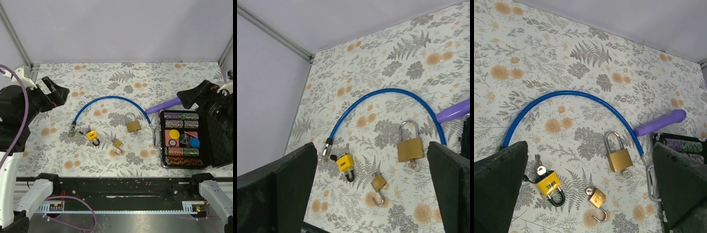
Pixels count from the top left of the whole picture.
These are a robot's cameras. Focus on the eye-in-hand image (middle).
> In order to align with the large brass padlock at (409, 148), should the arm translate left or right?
right
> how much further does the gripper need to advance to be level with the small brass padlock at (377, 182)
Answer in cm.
14.4 cm
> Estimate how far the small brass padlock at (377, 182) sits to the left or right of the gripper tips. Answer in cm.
right: 1.1 cm
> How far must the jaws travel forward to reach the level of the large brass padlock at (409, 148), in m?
0.200 m
